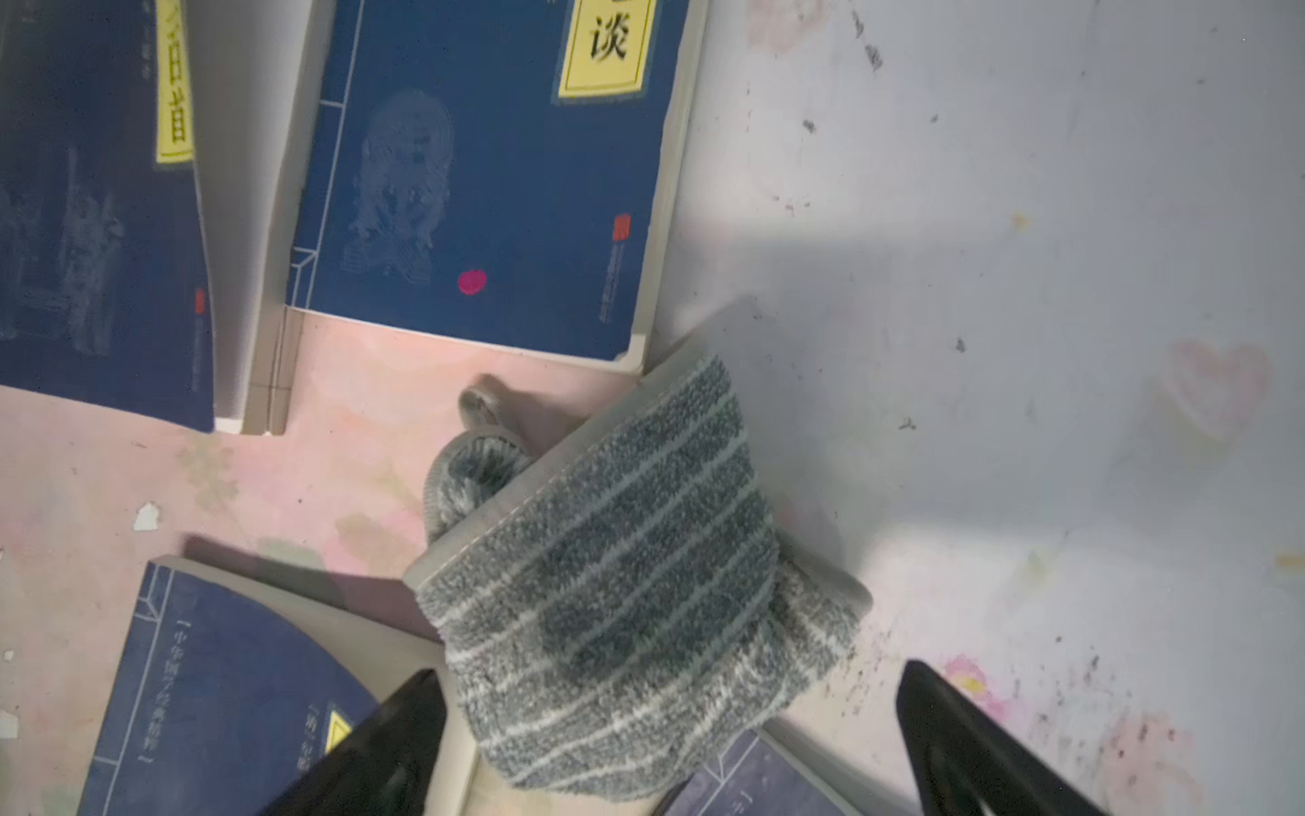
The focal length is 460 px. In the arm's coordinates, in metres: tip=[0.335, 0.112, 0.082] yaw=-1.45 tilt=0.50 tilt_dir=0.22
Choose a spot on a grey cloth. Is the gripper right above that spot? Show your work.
Grey cloth: at (607, 565)
Spot straight below the gripper: (659, 625)
Offset right in the image ≈ -0.013 m
Offset up in the image ≈ 0.015 m
Image right, in the arm's axes = (cos(yaw), sin(yaw)) = (cos(-1.45), sin(-1.45)) = (0.121, -0.993)
Image up, in the arm's axes = (-sin(yaw), cos(yaw)) = (0.993, 0.121)
Move = offset right * image right + offset up * image up = -0.013 * (0.121, -0.993) + 0.015 * (0.993, 0.121) = (0.013, 0.015) m
Target = tip + move = (0.335, 0.112) + (0.013, 0.015) = (0.348, 0.127) m
Distance to move = sqrt(0.013^2 + 0.015^2) = 0.01985 m
Lined up (within 0.02 m)? 0.01985 < 0.02, so yes
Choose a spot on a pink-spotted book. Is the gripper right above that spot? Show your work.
Pink-spotted book: at (495, 177)
Spot straight below the gripper: (659, 625)
Offset right in the image ≈ -0.058 m
Offset up in the image ≈ 0.128 m
Image right, in the arm's axes = (cos(yaw), sin(yaw)) = (cos(-1.45), sin(-1.45)) = (0.121, -0.993)
Image up, in the arm's axes = (-sin(yaw), cos(yaw)) = (0.993, 0.121)
Move = offset right * image right + offset up * image up = -0.058 * (0.121, -0.993) + 0.128 * (0.993, 0.121) = (0.120, 0.073) m
Target = tip + move = (0.335, 0.112) + (0.120, 0.073) = (0.455, 0.185) m
Distance to move = sqrt(0.120^2 + 0.073^2) = 0.140 m
Lined up (within 0.02 m)? 0.140 >= 0.02, so no
